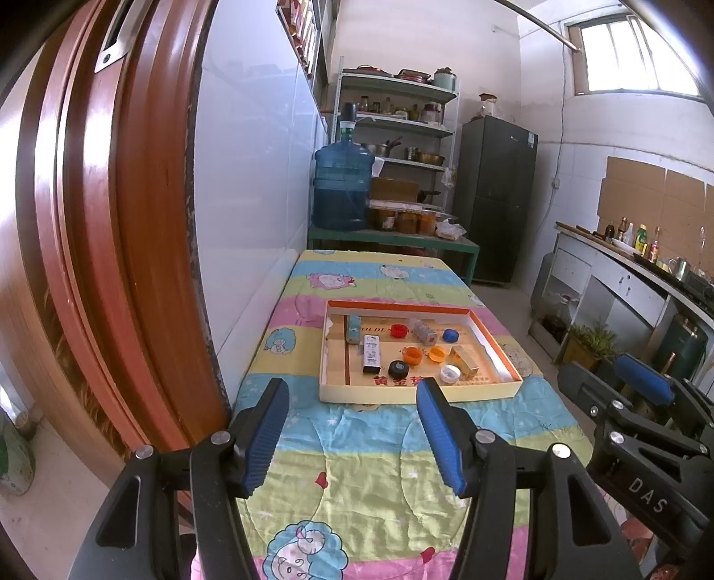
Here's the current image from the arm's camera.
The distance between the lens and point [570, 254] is 116.2 centimeters.
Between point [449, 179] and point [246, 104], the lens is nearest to point [246, 104].
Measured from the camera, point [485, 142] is 166.5 centimeters away.
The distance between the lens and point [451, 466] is 7.3 centimeters.
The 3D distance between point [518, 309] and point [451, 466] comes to 222.5 centimeters.
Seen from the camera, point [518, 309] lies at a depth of 189.4 centimeters.
